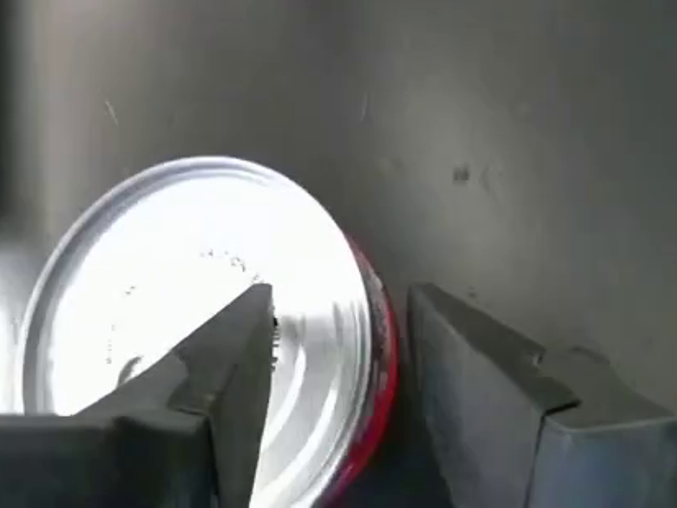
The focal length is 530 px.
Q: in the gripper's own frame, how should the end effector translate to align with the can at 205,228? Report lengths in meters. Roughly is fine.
0.03 m to the left, 0.01 m up
